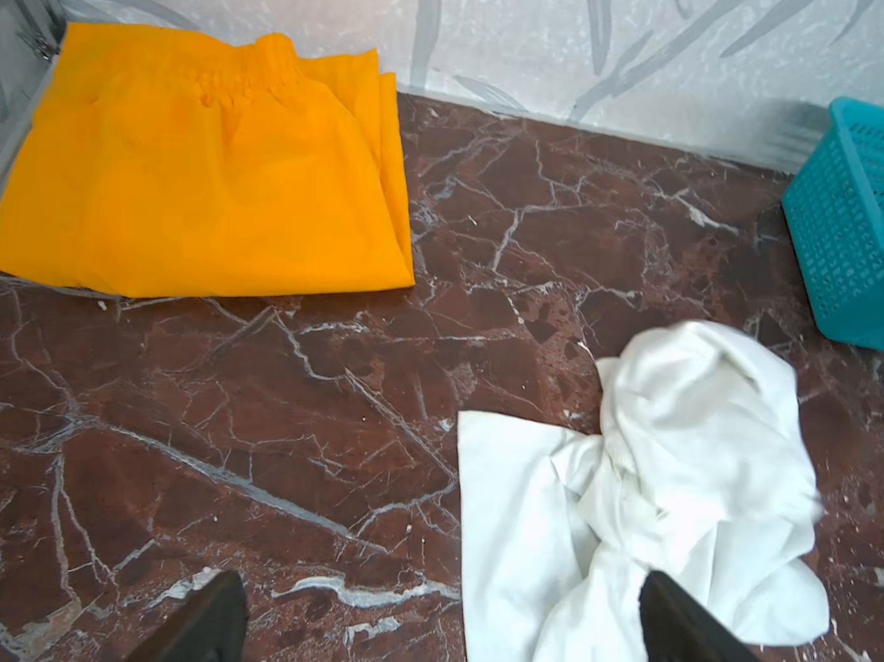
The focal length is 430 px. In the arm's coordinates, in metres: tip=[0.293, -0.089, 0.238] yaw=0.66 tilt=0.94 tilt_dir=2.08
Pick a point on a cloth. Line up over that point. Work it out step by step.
Cloth: pixel (208, 173)
Spot straight below the gripper: (372, 587)
Gap right in the image ≈ -0.149 m
Gap up in the image ≈ 0.270 m
Image right, in the arm's axes = (cos(yaw), sin(yaw)) = (cos(0.66), sin(0.66)) = (0.790, 0.613)
Image up, in the arm's axes = (-sin(yaw), cos(yaw)) = (-0.613, 0.790)
Move = gap right · image right + gap up · image up = -0.149 · (0.790, 0.613) + 0.270 · (-0.613, 0.790) = (-0.283, 0.122) m
New position = tip + move = (0.293, -0.089) + (-0.283, 0.122) = (0.010, 0.033) m
Length of the move = √((-0.283)² + 0.122²) = 0.308 m
Lined up before moving (within 0.02 m)? 0.308 ≥ 0.02, so no
